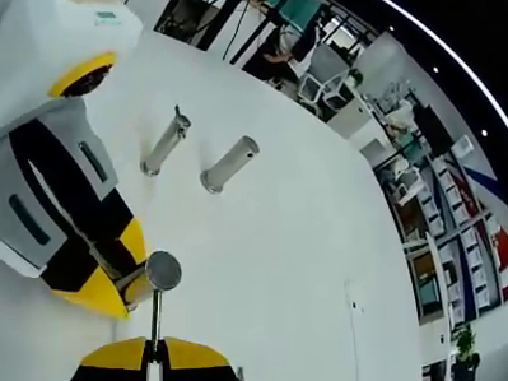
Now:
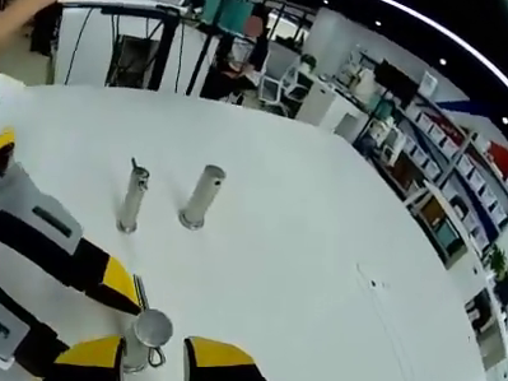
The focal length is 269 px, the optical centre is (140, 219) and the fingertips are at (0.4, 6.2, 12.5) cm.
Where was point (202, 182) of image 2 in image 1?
[235, 150]
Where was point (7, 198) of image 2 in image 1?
[61, 120]
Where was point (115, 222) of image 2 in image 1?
[139, 160]
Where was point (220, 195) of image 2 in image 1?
[245, 169]
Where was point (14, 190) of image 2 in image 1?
[70, 116]
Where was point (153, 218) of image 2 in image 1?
[176, 170]
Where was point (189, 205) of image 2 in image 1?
[214, 168]
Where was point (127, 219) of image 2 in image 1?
[153, 162]
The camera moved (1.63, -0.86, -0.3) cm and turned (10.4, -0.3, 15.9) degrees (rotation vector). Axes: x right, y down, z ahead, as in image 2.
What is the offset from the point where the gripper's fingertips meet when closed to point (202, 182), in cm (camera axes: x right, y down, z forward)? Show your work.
Same point in image 1: (235, 150)
Lens distortion: too large to triangulate
Estimated depth ~ 23.3 cm
Right of the camera ~ 5.6 cm
Down from the camera ~ -3.3 cm
From the fingertips = (right, down, depth) - fingertips = (5.6, -3.3, 23.3) - (0.4, 6.2, 12.5) = (5.2, -9.5, 10.8) cm
Is that point where the fingertips would close? no
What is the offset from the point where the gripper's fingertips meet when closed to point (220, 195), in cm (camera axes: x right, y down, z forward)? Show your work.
Same point in image 1: (245, 169)
Lens distortion: too large to triangulate
Estimated depth ~ 31.3 cm
Right of the camera ~ 9.7 cm
Down from the camera ~ -2.9 cm
From the fingertips = (right, down, depth) - fingertips = (9.7, -2.9, 31.3) - (0.4, 6.2, 12.5) = (9.3, -9.1, 18.8) cm
Is that point where the fingertips would close? no
